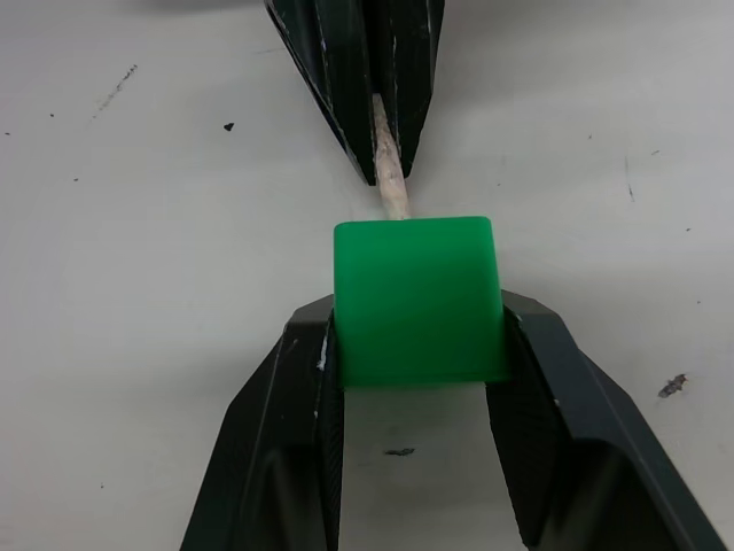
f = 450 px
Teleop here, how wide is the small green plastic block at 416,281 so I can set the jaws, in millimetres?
28 millimetres
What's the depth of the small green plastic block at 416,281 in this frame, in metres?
0.077 metres
